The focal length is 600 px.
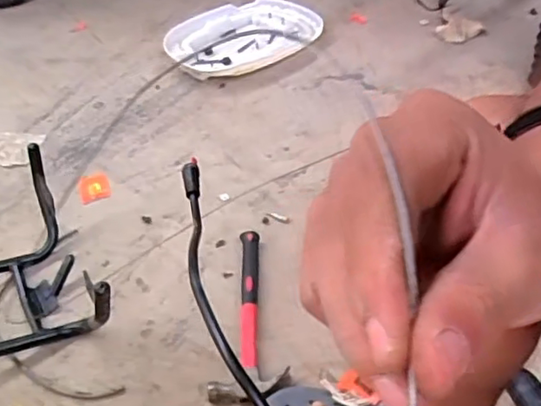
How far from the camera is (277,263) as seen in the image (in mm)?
903

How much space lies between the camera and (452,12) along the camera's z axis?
55.89 inches

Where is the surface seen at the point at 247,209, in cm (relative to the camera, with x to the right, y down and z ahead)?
(-3.8, 1.1, 98.1)

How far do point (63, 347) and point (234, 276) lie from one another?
0.831 feet

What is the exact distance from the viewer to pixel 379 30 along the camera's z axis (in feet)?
4.51

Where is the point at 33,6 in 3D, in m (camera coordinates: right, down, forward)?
(-0.643, -0.534, 1.580)

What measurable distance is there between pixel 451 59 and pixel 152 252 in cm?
74.9

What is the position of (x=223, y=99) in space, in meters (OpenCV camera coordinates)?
(-0.095, -0.208, 1.195)

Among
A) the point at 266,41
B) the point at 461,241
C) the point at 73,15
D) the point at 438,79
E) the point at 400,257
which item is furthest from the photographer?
the point at 73,15

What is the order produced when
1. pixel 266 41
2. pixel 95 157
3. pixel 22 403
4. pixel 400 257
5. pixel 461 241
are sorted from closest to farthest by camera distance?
1. pixel 400 257
2. pixel 461 241
3. pixel 22 403
4. pixel 95 157
5. pixel 266 41

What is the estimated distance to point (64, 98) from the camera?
126.7 cm

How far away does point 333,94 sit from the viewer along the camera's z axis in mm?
1213

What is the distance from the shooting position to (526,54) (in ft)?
4.20

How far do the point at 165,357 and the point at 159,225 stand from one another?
24.8 centimetres

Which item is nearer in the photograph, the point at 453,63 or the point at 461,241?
the point at 461,241

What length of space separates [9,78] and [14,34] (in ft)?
0.70

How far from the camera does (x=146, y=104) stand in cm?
122.0

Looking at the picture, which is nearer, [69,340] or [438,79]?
[69,340]

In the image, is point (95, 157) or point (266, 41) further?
point (266, 41)

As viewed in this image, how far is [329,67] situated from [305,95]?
0.384ft

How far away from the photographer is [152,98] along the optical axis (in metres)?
1.24

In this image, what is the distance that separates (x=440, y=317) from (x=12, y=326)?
2.710 feet

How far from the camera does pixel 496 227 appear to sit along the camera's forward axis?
171 millimetres
